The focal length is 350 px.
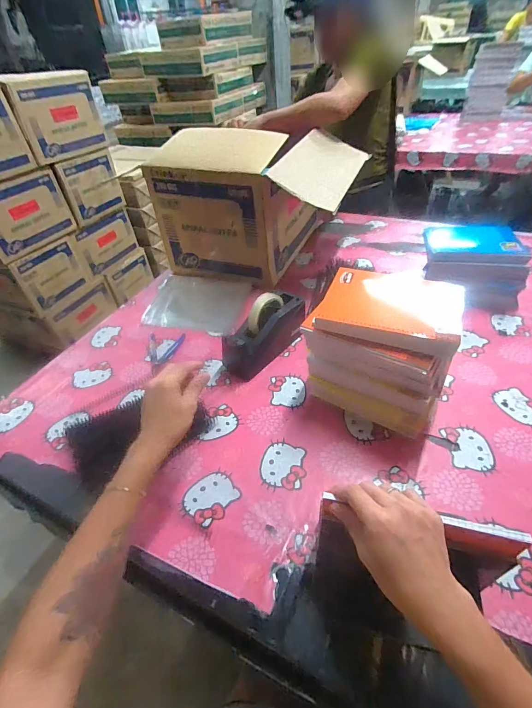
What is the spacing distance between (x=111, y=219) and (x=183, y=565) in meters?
2.096

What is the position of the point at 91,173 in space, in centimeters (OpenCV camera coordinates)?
(-95.1, -98.3, 188.9)

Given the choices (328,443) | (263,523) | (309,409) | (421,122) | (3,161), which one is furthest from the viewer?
(421,122)

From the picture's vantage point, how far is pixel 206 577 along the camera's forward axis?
466mm

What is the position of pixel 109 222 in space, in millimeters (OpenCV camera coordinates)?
(-930, -782, 2059)

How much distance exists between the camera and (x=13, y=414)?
0.705 m

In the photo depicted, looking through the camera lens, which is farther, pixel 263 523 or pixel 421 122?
pixel 421 122

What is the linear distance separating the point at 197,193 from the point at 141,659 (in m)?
1.439

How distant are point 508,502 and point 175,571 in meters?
0.486

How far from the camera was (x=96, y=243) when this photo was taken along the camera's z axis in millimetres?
2012

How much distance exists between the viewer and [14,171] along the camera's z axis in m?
1.568

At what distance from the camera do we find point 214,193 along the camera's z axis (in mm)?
849

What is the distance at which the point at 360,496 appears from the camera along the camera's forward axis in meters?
0.345

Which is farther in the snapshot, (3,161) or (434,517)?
(3,161)

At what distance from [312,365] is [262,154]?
56.3 centimetres

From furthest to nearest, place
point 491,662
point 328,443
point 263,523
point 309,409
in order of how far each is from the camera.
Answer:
point 309,409 → point 328,443 → point 263,523 → point 491,662

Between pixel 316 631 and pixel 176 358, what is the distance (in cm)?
55.7

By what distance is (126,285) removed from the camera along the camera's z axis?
231.6 cm

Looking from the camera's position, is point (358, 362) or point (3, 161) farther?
point (3, 161)

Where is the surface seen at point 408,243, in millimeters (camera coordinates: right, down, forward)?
(459, -357, 1116)

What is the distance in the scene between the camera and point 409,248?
1.105 m

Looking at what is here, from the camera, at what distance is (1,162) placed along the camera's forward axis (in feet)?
4.903

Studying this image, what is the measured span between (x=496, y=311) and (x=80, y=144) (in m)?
2.016
